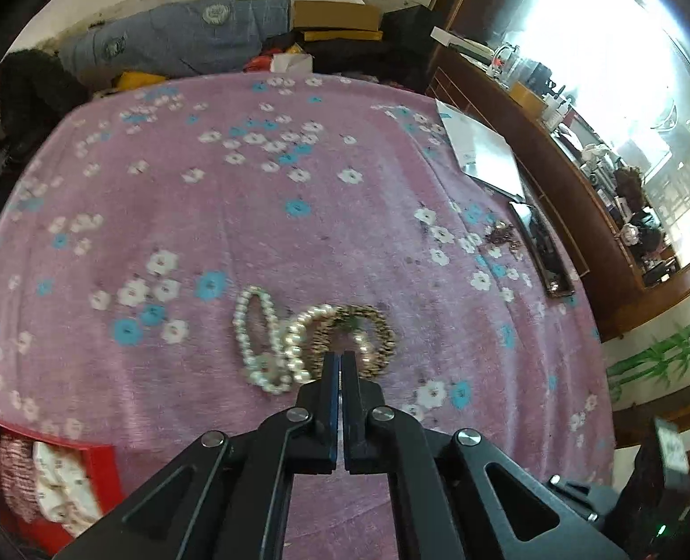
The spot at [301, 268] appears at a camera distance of 8.6 in.
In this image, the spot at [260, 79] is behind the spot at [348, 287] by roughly 5.1 in.
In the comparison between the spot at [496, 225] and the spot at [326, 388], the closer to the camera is the spot at [326, 388].
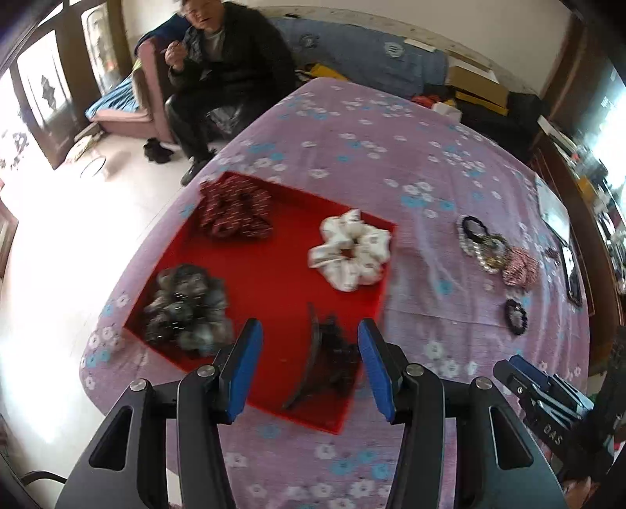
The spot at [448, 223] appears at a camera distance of 13.2 in.
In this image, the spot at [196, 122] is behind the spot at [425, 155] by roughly 27.3 in.
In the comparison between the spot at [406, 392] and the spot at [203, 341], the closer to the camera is the spot at [406, 392].
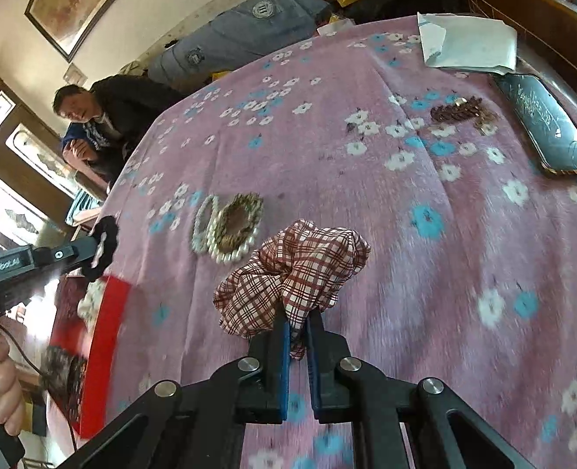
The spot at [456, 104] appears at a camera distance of 8.3 in.
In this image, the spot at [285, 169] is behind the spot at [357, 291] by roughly 4.0 in.
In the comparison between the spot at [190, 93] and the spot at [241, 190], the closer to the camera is the spot at [241, 190].
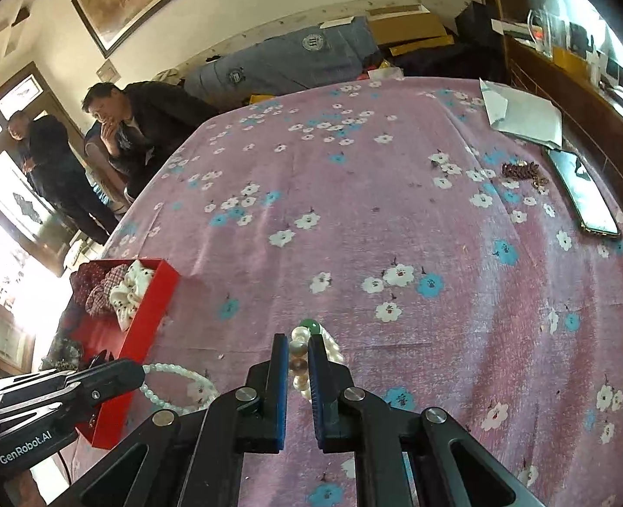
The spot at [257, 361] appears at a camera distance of 8.2 in.
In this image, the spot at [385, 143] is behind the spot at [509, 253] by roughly 5.9 in.
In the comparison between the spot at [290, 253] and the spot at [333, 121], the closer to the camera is the spot at [290, 253].
